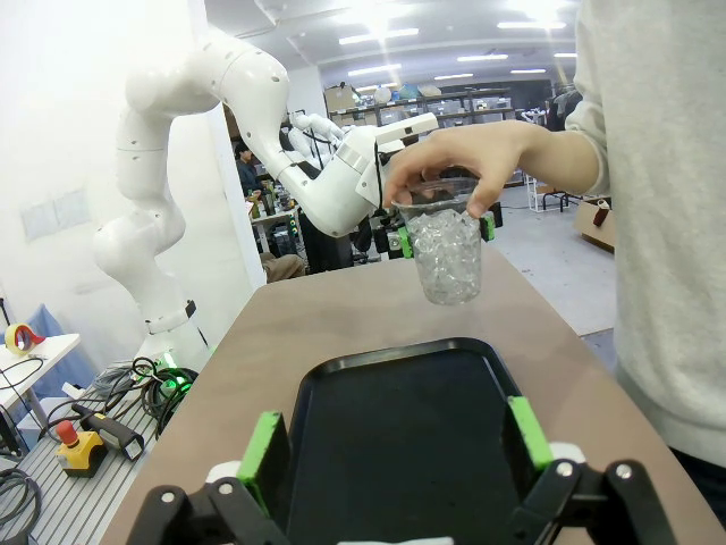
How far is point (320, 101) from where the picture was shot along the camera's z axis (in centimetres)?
553.7

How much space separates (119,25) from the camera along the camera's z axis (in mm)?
1566

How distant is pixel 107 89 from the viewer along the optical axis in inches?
66.70

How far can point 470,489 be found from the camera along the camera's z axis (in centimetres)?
32.4

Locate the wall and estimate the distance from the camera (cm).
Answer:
(56, 211), 192.1 cm

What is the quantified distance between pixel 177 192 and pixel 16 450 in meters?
1.429

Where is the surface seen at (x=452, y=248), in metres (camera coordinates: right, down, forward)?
(0.091, -0.035, 0.377)

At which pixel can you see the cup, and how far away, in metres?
[445, 253], 0.380 metres

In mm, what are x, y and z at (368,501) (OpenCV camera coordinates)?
(12, 196, 342)

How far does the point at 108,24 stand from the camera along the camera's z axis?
1558 millimetres

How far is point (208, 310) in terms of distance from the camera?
210.7 cm

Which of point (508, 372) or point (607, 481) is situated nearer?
point (607, 481)

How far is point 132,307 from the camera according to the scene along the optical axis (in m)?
2.119

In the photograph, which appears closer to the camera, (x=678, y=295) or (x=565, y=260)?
(x=678, y=295)

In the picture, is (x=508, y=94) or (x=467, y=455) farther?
(x=508, y=94)

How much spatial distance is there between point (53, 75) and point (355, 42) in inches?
172.64

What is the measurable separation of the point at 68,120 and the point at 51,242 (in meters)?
0.722

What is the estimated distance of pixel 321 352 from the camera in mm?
634

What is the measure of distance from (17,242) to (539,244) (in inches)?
161.59
